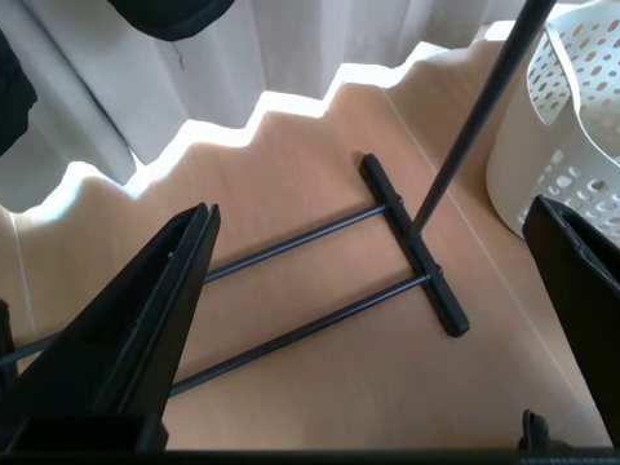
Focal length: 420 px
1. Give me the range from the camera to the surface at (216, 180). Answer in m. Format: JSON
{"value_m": 0.912}
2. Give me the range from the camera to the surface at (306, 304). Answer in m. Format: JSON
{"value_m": 0.799}
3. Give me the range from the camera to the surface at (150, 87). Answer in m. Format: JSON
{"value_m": 0.761}
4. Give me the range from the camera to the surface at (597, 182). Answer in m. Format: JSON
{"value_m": 0.588}
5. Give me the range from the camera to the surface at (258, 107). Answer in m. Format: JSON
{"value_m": 0.977}
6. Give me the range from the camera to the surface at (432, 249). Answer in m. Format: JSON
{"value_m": 0.836}
